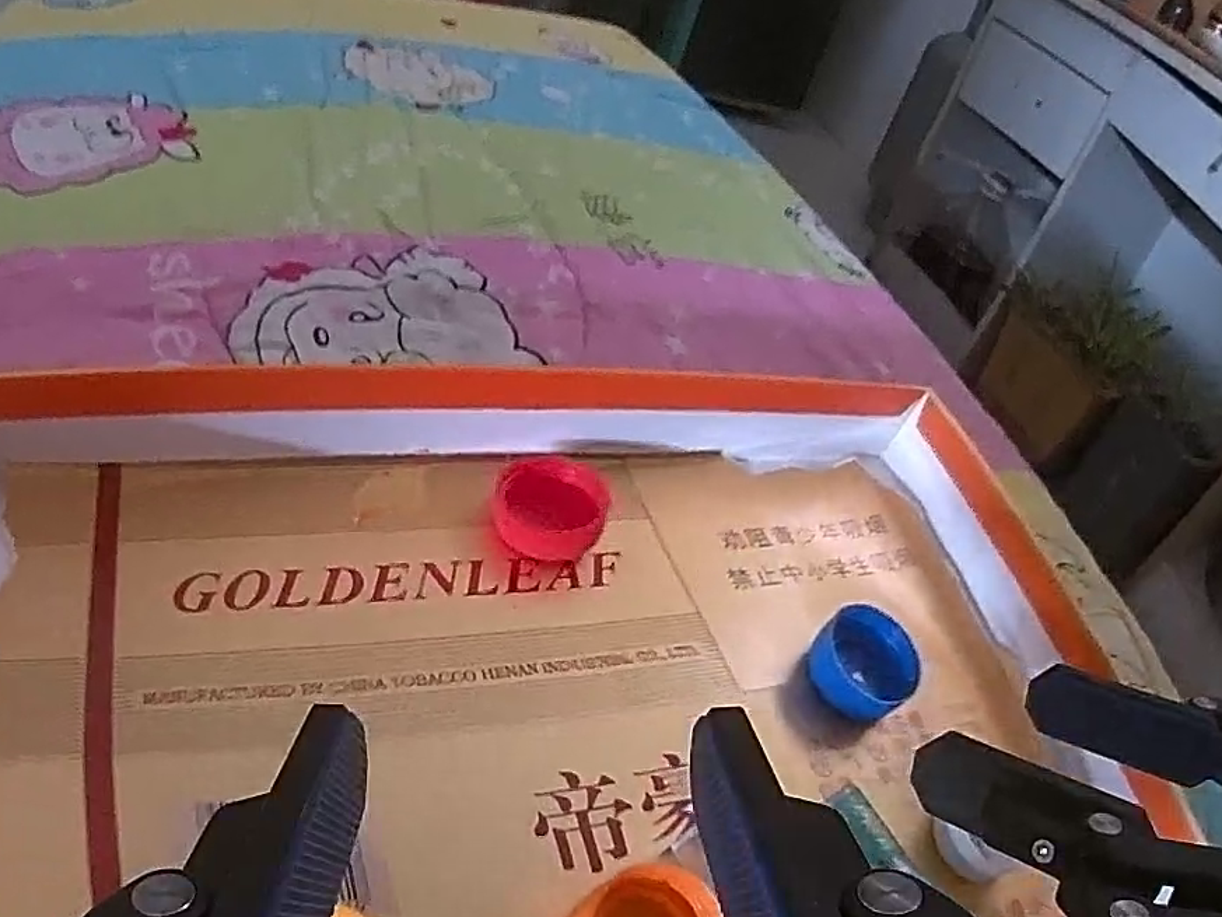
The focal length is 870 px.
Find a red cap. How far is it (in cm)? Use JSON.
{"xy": [546, 507], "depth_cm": 23.4}
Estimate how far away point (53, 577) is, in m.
0.181
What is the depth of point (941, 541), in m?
0.272
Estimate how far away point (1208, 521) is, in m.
0.994
